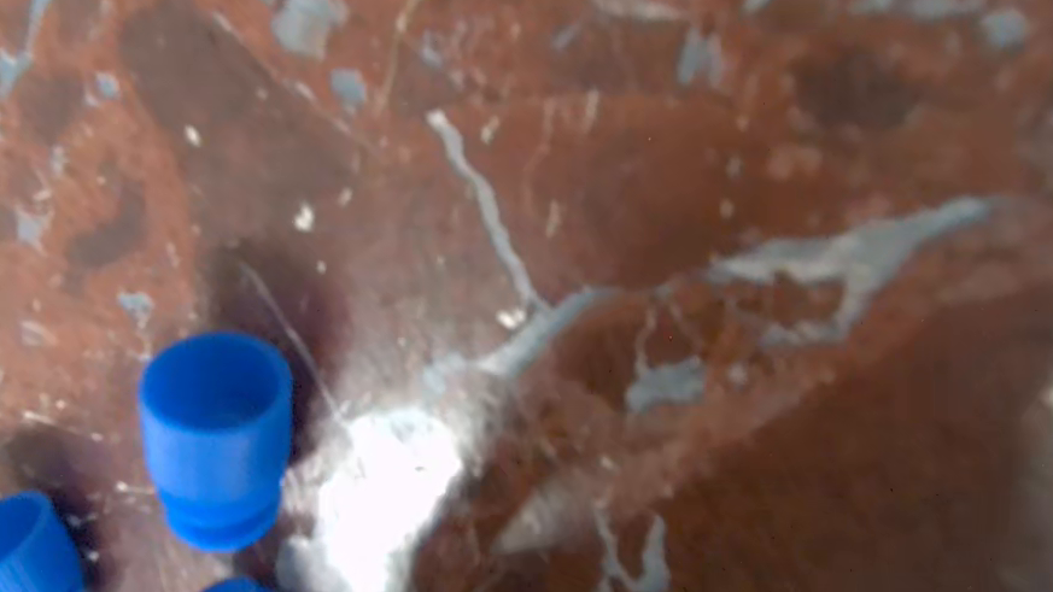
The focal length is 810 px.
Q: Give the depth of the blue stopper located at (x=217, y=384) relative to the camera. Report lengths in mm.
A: Approx. 85 millimetres.
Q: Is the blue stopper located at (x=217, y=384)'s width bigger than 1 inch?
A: No.
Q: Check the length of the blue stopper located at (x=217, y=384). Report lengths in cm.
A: Approx. 2.3 centimetres.
